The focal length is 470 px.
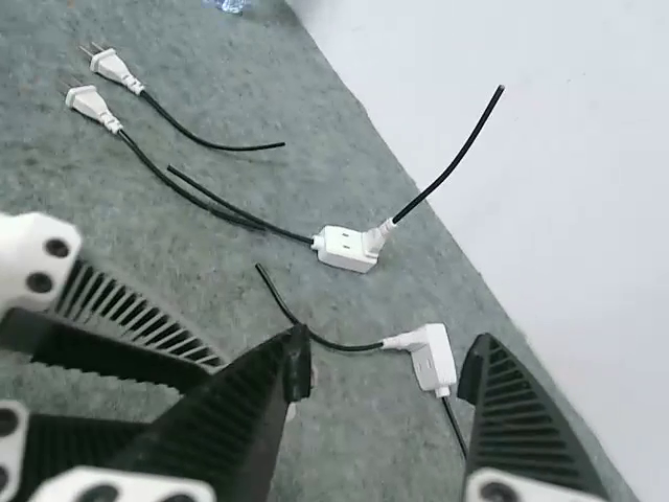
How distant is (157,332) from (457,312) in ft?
1.179

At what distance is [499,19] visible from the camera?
0.416 m

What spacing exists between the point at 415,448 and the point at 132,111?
333mm

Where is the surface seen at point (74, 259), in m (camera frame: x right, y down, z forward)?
(-0.070, 0.002, 0.122)

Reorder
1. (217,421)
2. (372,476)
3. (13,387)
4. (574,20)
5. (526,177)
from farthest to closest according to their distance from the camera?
(526,177), (574,20), (372,476), (13,387), (217,421)

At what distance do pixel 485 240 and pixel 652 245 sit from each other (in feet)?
0.479

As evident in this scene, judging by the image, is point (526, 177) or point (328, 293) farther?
point (526, 177)

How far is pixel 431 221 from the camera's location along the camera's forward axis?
502 mm

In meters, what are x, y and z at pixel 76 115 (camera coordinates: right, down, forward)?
(-0.189, -0.096, 0.334)

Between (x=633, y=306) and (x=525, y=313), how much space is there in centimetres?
9.8

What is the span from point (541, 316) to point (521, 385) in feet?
1.328

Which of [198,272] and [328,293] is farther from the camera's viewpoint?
[328,293]

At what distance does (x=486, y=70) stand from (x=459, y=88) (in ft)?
0.100

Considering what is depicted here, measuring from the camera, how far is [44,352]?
11.6cm

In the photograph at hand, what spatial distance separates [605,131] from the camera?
38.9cm

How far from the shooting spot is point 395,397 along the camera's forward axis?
0.365 metres

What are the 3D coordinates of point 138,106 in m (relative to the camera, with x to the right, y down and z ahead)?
(-0.160, -0.113, 0.367)

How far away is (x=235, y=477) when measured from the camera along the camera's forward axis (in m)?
0.079

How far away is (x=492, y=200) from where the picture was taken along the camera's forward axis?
470 mm

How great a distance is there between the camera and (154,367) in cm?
13.2

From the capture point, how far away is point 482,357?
0.110 meters

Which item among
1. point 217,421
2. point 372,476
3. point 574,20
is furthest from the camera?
point 574,20

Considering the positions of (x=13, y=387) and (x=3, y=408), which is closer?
(x=3, y=408)
